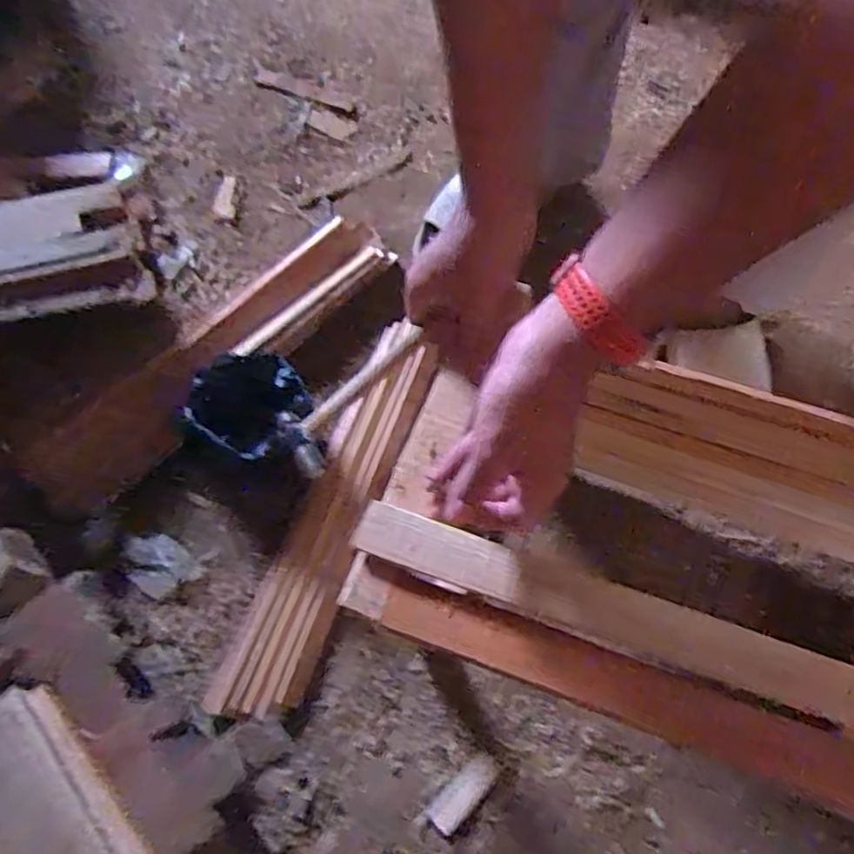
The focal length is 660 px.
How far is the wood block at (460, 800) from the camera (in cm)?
70.9
